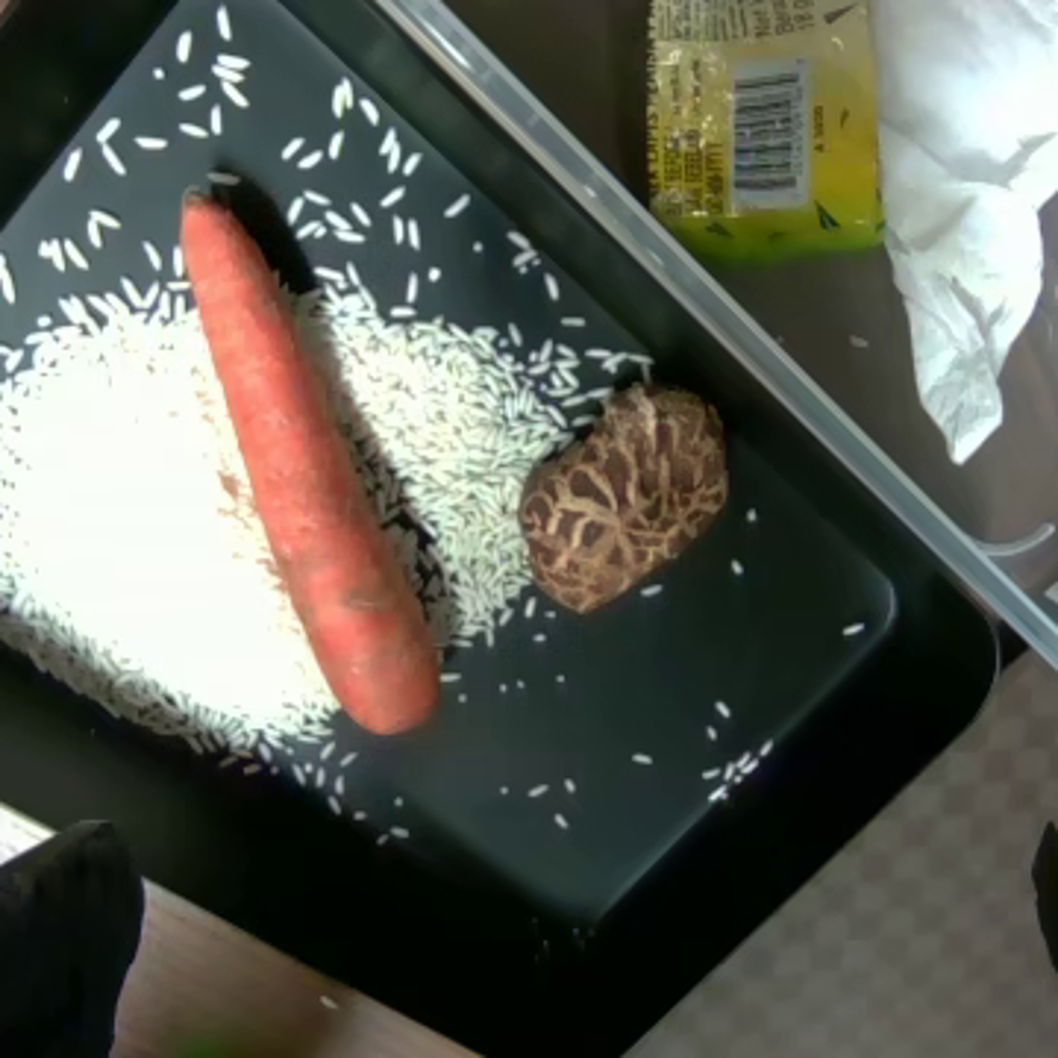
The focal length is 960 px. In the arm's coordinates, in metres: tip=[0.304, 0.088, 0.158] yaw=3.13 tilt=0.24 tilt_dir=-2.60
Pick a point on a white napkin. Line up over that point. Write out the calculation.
White napkin: at (1000, 69)
Spot straight below the gripper: (458, 456)
Offset right in the image ≈ 0.124 m
Offset up in the image ≈ 0.093 m
Image right, in the arm's axes = (cos(yaw), sin(yaw)) = (cos(3.13), sin(3.13)) = (-1.000, 0.012)
Image up, in the arm's axes = (-sin(yaw), cos(yaw)) = (-0.012, -1.000)
Move = offset right · image right + offset up · image up = 0.124 · (-1.000, 0.012) + 0.093 · (-0.012, -1.000) = (-0.125, -0.092) m
Goal = tip + move = (0.304, 0.088) + (-0.125, -0.092) = (0.179, -0.004) m
Length of the move = √((-0.125)² + (-0.092)²) = 0.155 m
Lined up to begin with (within 0.02 m)? 0.155 ≥ 0.02, so no
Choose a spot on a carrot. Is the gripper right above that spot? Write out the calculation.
Carrot: at (354, 601)
Spot straight below the gripper: (458, 456)
Offset right in the image ≈ -0.029 m
Offset up in the image ≈ -0.028 m
Image right, in the arm's axes = (cos(yaw), sin(yaw)) = (cos(3.13), sin(3.13)) = (-1.000, 0.012)
Image up, in the arm's axes = (-sin(yaw), cos(yaw)) = (-0.012, -1.000)
Move = offset right · image right + offset up · image up = -0.029 · (-1.000, 0.012) + (-0.028) · (-0.012, -1.000) = (0.029, 0.028) m
Goal = tip + move = (0.304, 0.088) + (0.029, 0.028) = (0.333, 0.116) m
Length of the move = √(0.029² + 0.028²) = 0.040 m
Lined up (within 0.02 m)? 0.040 ≥ 0.02, so no
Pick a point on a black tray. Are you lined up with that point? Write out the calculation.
Black tray: at (530, 930)
Spot straight below the gripper: (458, 456)
Offset right in the image ≈ 0.017 m
Offset up in the image ≈ -0.161 m
Image right, in the arm's axes = (cos(yaw), sin(yaw)) = (cos(3.13), sin(3.13)) = (-1.000, 0.012)
Image up, in the arm's axes = (-sin(yaw), cos(yaw)) = (-0.012, -1.000)
Move = offset right · image right + offset up · image up = 0.017 · (-1.000, 0.012) + (-0.161) · (-0.012, -1.000) = (-0.015, 0.161) m
Goal = tip + move = (0.304, 0.088) + (-0.015, 0.161) = (0.289, 0.249) m
Length of the move = √((-0.015)² + 0.161²) = 0.162 m
Lined up (within 0.02 m)? 0.162 ≥ 0.02, so no
